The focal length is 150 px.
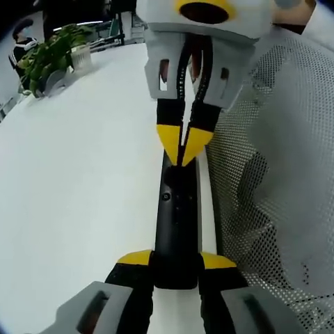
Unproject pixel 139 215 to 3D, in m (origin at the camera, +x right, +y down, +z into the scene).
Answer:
(-0.030, 0.052, 0.148)

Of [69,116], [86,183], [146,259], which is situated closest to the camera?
[146,259]

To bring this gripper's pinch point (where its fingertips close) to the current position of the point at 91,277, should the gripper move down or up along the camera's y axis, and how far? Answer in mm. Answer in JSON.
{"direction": "down", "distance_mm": 51}

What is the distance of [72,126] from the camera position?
0.24 meters

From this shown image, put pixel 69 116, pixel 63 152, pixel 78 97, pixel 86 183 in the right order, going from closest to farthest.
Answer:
pixel 86 183 < pixel 63 152 < pixel 69 116 < pixel 78 97

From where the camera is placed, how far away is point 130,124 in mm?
233

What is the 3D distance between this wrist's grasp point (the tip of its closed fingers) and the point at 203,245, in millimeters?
34

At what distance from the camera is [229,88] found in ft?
0.33

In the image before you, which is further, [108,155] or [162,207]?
[108,155]

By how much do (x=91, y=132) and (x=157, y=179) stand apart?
15.3cm

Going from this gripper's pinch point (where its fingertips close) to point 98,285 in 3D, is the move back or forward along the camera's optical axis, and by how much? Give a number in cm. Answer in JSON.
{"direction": "back", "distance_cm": 6.8}

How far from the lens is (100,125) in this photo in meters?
0.24

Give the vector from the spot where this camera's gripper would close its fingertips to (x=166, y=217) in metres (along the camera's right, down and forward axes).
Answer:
(-0.007, -0.012, 0.015)

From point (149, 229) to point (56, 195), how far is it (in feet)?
0.46

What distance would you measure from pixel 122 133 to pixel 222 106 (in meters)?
0.16

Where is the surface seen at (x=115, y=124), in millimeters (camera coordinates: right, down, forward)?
(-90, -74, 236)

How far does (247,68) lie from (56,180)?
0.855 ft

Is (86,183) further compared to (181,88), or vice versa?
(86,183)

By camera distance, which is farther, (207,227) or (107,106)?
(107,106)

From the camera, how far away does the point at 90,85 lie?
365mm

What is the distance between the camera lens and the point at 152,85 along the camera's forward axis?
0.356 feet

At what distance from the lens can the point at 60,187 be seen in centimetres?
16.7

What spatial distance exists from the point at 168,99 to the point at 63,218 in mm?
180

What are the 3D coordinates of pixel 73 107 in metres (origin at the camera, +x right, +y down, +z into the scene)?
(-0.230, -0.150, 0.289)

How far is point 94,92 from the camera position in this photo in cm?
32.7

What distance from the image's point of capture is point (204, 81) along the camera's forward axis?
0.10 m

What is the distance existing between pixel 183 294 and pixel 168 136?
0.15m
